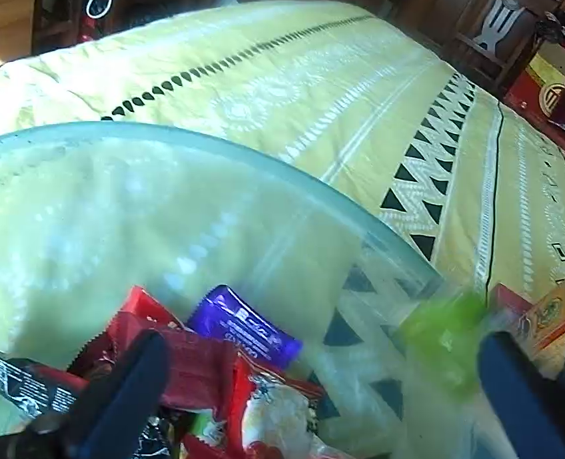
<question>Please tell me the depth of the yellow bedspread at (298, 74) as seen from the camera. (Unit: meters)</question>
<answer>0.622 meters</answer>
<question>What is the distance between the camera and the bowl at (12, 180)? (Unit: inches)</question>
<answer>11.2 inches</answer>
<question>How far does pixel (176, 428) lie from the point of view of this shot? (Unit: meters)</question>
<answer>0.191 meters</answer>
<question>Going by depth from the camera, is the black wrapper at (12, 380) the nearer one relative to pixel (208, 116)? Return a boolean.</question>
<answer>true</answer>
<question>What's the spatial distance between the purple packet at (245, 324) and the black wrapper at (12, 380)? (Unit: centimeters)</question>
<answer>15.3 centimeters</answer>
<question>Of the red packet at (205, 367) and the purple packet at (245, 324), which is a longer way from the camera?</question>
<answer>the purple packet</answer>
